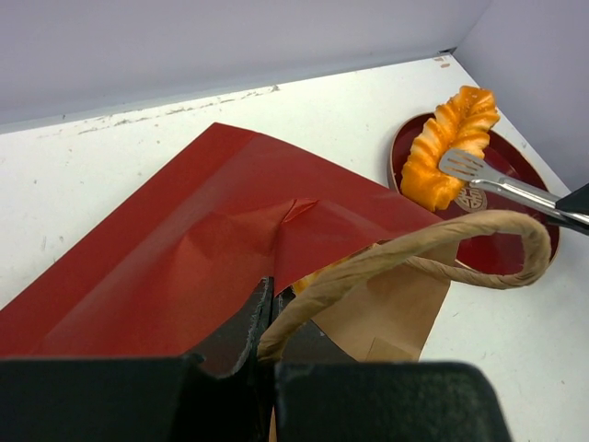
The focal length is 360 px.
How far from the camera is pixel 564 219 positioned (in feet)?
1.416

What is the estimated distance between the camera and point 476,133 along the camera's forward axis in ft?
1.629

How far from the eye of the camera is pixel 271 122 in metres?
0.526

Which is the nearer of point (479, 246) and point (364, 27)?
point (479, 246)

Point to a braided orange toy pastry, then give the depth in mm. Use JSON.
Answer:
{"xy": [446, 147], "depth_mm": 502}

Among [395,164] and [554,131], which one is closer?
[395,164]

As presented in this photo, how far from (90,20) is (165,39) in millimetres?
86

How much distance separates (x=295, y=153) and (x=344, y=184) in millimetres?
60

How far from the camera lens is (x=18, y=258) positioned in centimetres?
34.9

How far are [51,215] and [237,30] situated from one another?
1.086ft

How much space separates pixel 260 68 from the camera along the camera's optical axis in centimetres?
57.0

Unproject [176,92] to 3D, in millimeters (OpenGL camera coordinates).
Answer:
(-180, 190, -517)

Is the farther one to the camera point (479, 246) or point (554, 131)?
point (554, 131)

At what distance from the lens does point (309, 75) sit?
624mm

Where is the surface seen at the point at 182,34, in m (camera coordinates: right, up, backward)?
(-0.150, 0.241, -0.453)

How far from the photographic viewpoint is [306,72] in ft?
2.041

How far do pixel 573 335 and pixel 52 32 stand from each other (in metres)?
0.749

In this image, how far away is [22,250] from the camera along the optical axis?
0.353 m

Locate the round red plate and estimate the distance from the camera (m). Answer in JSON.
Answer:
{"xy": [520, 166], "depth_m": 0.623}
